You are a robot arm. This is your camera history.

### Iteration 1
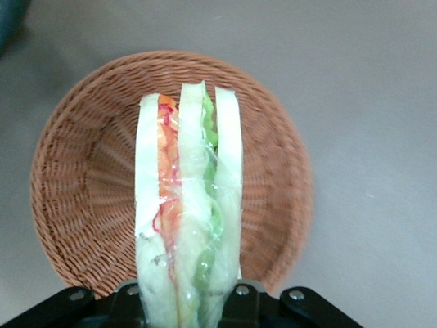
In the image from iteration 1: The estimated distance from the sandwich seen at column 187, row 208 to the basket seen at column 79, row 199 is 295 millimeters.

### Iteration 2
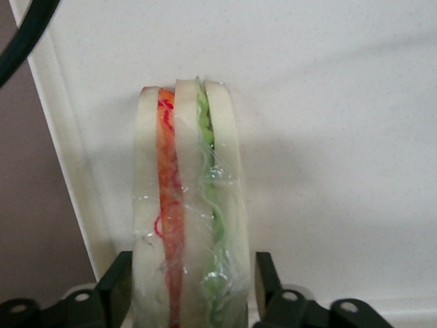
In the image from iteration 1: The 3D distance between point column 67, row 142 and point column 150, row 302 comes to 288 millimeters.
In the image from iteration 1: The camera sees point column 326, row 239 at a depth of 364 millimeters.
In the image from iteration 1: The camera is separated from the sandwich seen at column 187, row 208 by 118 millimeters.
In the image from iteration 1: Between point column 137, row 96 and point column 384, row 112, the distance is 277 millimeters.
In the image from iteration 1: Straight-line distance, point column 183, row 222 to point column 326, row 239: 291 millimeters.
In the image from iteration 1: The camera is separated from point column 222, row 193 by 124 millimeters.
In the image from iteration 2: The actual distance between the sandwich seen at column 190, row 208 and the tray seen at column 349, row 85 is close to 106 millimeters.
